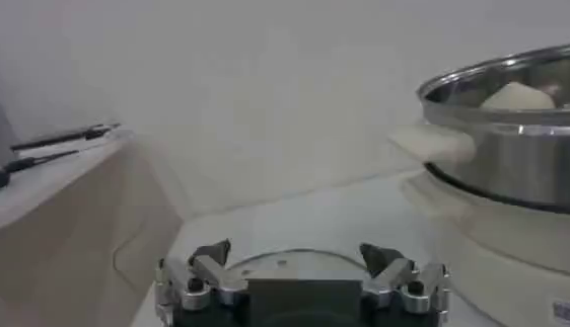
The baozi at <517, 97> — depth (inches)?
14.7 inches

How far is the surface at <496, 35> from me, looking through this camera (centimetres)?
60.6 centimetres

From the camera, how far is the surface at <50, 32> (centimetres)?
59.3 centimetres

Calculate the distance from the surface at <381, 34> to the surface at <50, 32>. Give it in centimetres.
59.8 centimetres

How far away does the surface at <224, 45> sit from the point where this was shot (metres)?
0.608 metres

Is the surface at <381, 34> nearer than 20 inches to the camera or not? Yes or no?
No

